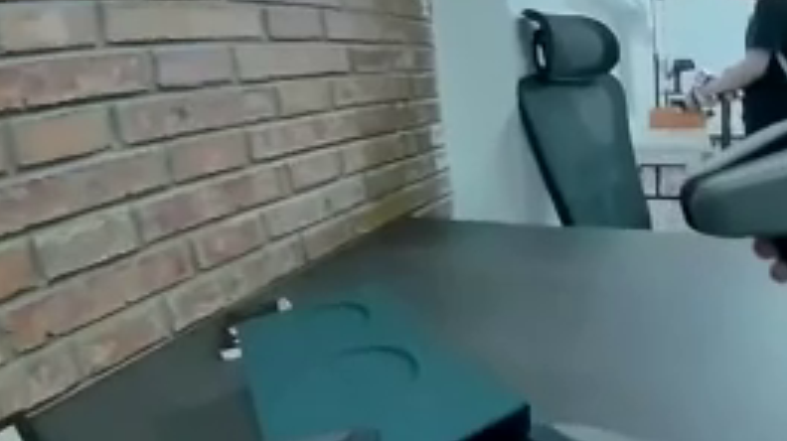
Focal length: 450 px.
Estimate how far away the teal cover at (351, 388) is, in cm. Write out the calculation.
Physical size ≈ 14.6 cm
Opposite edges: (258, 413), (466, 358)
Size in the image = √((466 - 258)² + (413 - 358)²) = 215 px
Distance = focal length · physical size / size in the image = 450 · 14.6 / 215 = 30.6 cm
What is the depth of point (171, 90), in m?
0.482
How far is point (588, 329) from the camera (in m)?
0.460
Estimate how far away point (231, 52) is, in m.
0.552
